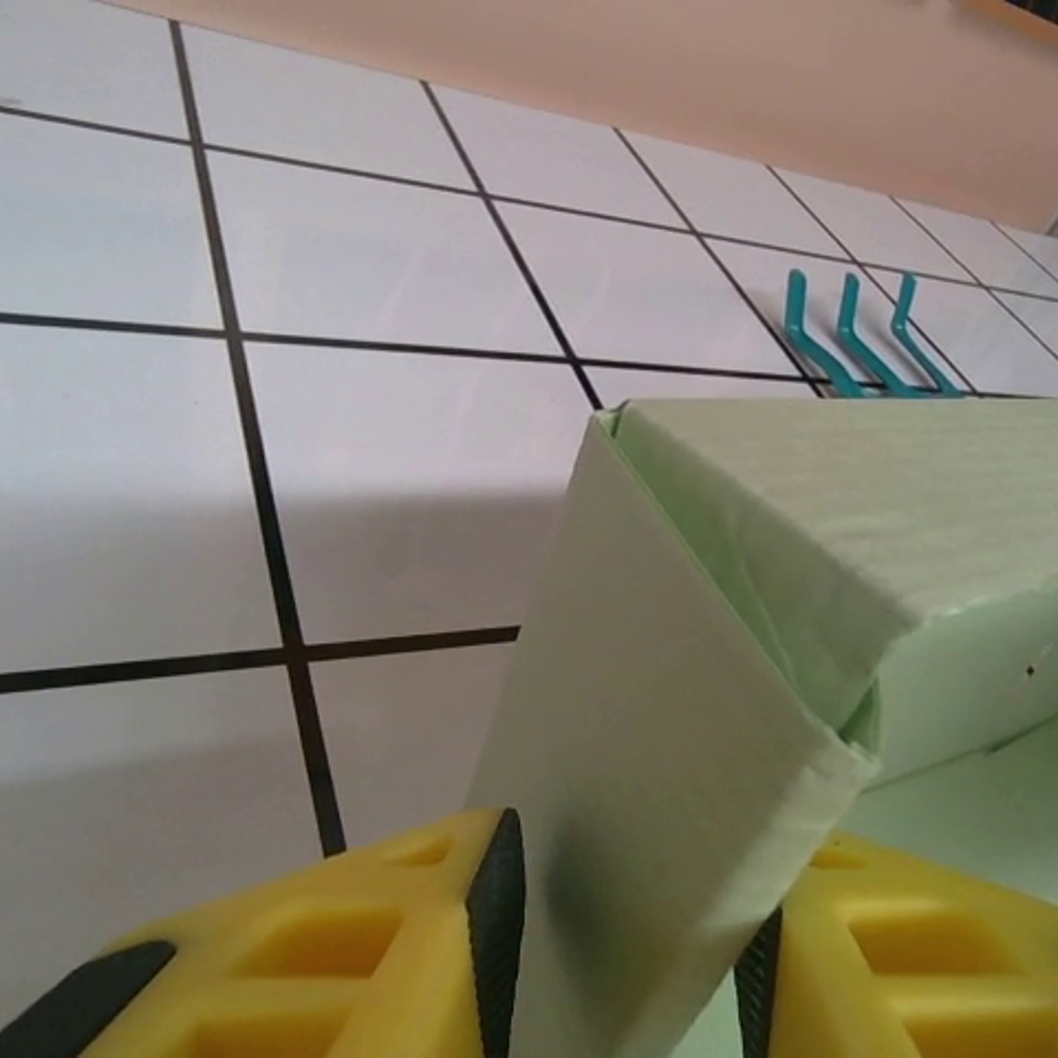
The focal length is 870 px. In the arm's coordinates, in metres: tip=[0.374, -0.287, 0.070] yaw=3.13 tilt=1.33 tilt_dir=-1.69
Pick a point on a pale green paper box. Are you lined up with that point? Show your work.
Pale green paper box: pixel (765, 622)
Going straight down, the gripper lands at: (626, 851)
Gap right in the picture ~ -0.005 m, ignoring height (the point only appears right of the landing spot because of the viewpoint)
Gap up in the picture ~ -0.001 m
Picture right, in the arm's axes = (cos(yaw), sin(yaw)) = (cos(3.13), sin(3.13)) = (-1.000, 0.012)
Picture up, in the arm's axes = (-sin(yaw), cos(yaw)) = (-0.012, -1.000)
Move = gap right * picture right + gap up * picture up = -0.005 * (-1.000, 0.012) + (-0.001) * (-0.012, -1.000) = (0.005, 0.001) m
Target = tip + move = (0.374, -0.287) + (0.005, 0.001) = (0.379, -0.286) m
Length of the move = sqrt(0.005**2 + 0.001**2) = 0.005 m
Lined up (within 0.02 m)? 0.005 < 0.02, so yes
